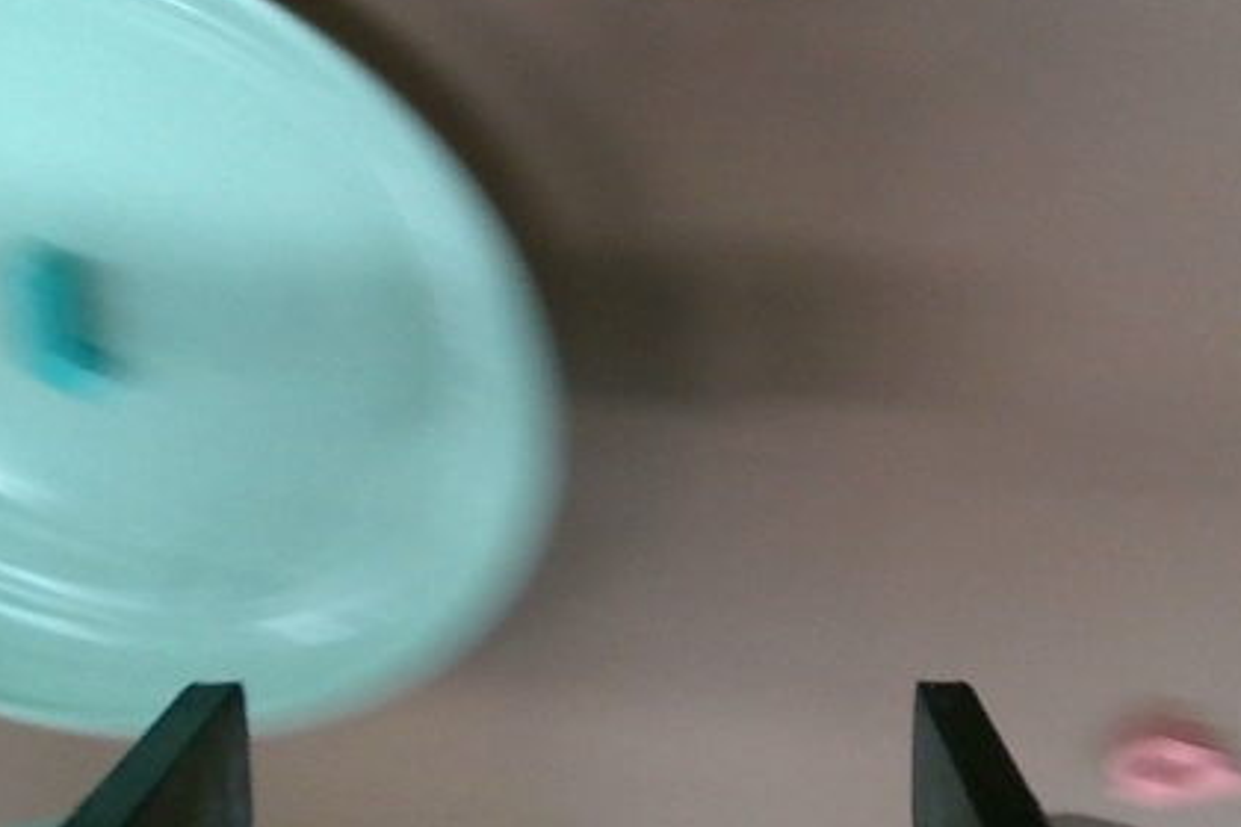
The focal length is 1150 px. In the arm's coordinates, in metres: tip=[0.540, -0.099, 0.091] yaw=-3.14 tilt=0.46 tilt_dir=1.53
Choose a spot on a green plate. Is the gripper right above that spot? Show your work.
Green plate: pixel (178, 87)
Where the gripper would land: (614, 332)
Offset right in the image ≈ -0.078 m
Offset up in the image ≈ 0.060 m
Image right, in the arm's axes = (cos(yaw), sin(yaw)) = (cos(-3.14), sin(-3.14)) = (-1.000, -0.002)
Image up, in the arm's axes = (-sin(yaw), cos(yaw)) = (0.002, -1.000)
Move = offset right × image right + offset up × image up = -0.078 × (-1.000, -0.002) + 0.060 × (0.002, -1.000) = (0.078, -0.060) m
Goal = tip + move = (0.540, -0.099) + (0.078, -0.060) = (0.618, -0.159) m
Distance to move = √(0.078² + (-0.060)²) = 0.098 m
Lined up (within 0.02 m)? 0.098 ≥ 0.02, so no
